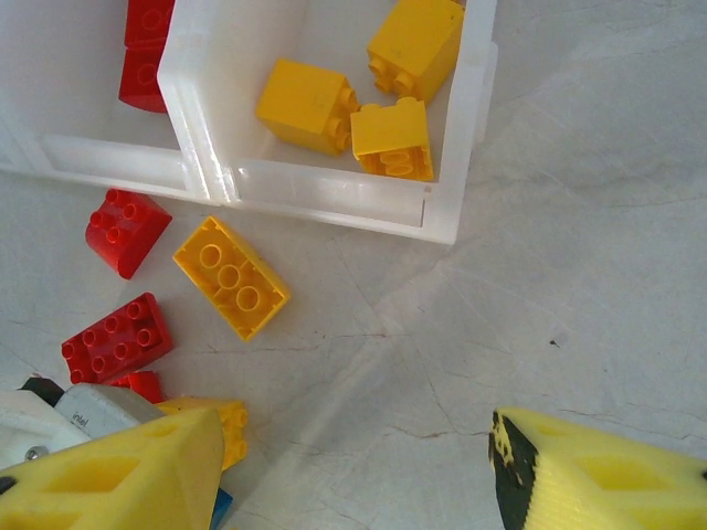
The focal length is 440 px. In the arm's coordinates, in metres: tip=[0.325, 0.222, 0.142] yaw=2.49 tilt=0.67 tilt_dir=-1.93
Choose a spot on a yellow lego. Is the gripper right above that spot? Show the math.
Yellow lego: pixel (246, 292)
Where the gripper would land: (412, 381)
Gap right in the picture ≈ -0.081 m
Gap up in the picture ≈ 0.045 m
Picture right, in the arm's axes = (cos(yaw), sin(yaw)) = (cos(2.49), sin(2.49)) = (-0.795, 0.606)
Picture up, in the arm's axes = (-sin(yaw), cos(yaw)) = (-0.606, -0.795)
Move = gap right · picture right + gap up · picture up = -0.081 · (-0.795, 0.606) + 0.045 · (-0.606, -0.795) = (0.037, -0.085) m
New position = tip + move = (0.325, 0.222) + (0.037, -0.085) = (0.362, 0.137) m
Distance to move = √(0.037² + (-0.085)²) = 0.093 m
Lined up (within 0.02 m)? 0.093 ≥ 0.02, so no
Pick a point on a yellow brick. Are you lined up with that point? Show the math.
Yellow brick: pixel (391, 137)
Where the gripper would land: (412, 381)
Gap right in the picture ≈ 0.001 m
Gap up in the picture ≈ 0.103 m
Picture right, in the arm's axes = (cos(yaw), sin(yaw)) = (cos(2.49), sin(2.49)) = (-0.795, 0.606)
Picture up, in the arm's axes = (-sin(yaw), cos(yaw)) = (-0.606, -0.795)
Move = gap right · picture right + gap up · picture up = 0.001 · (-0.795, 0.606) + 0.103 · (-0.606, -0.795) = (-0.063, -0.081) m
New position = tip + move = (0.325, 0.222) + (-0.063, -0.081) = (0.262, 0.141) m
Distance to move = √((-0.063)² + (-0.081)²) = 0.103 m
Lined up (within 0.02 m)? 0.103 ≥ 0.02, so no
